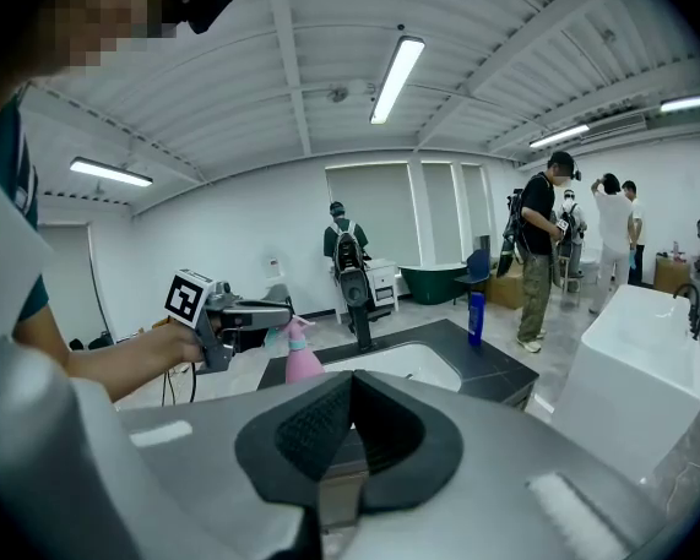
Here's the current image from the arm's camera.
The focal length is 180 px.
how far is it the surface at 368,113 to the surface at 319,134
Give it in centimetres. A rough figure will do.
roughly 83 cm
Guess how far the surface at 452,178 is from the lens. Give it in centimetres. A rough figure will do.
roughly 345 cm
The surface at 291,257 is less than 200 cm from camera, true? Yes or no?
no
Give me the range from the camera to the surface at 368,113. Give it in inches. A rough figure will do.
roughly 83 in
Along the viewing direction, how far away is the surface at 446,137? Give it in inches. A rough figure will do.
roughly 114 in
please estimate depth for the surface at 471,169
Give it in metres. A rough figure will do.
roughly 3.53 m
